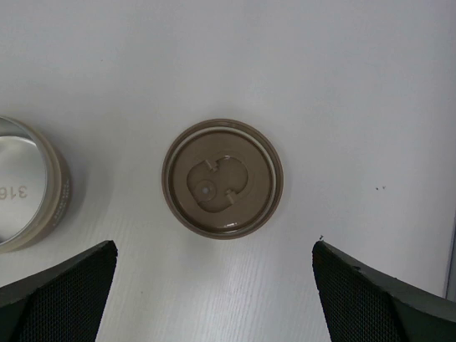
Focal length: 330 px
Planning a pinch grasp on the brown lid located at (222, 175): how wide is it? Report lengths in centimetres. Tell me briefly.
Around 11.5 centimeters, I'd say.

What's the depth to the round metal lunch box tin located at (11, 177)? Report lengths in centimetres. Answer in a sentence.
That's 30.2 centimeters.

